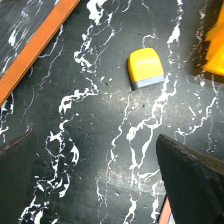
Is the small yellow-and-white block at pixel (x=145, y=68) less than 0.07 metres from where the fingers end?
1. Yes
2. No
2.
